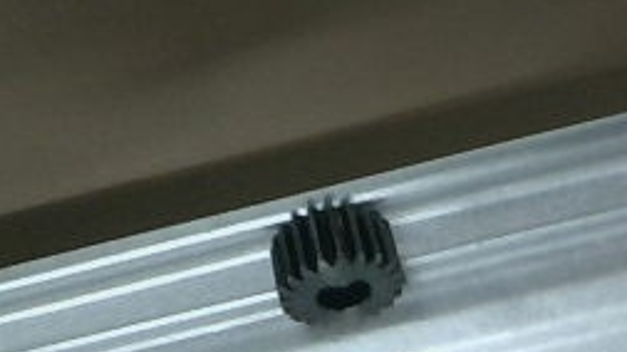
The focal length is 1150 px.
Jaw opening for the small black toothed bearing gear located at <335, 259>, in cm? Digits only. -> 2.1
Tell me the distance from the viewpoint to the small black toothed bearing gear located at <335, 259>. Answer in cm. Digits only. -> 19.0
